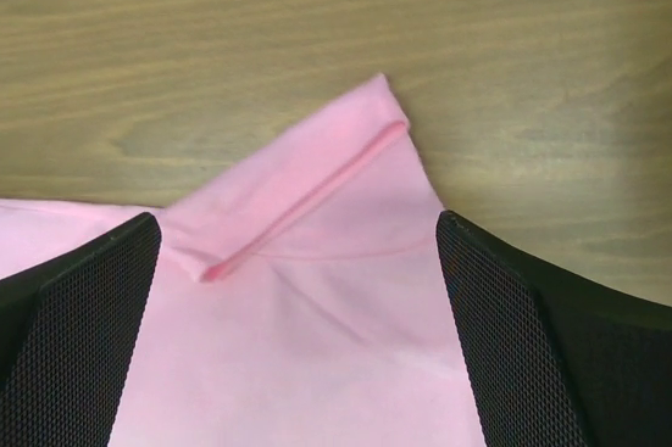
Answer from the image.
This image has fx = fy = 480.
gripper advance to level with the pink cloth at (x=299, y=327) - 2 cm
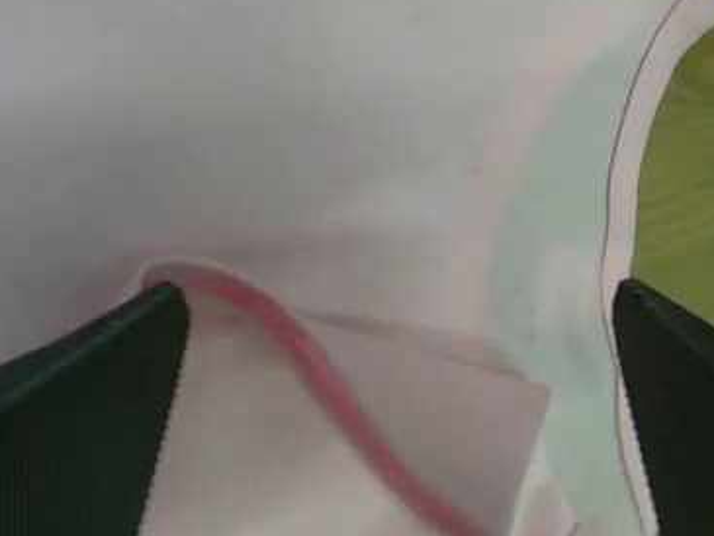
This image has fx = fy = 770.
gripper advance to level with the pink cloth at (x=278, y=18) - 5 cm
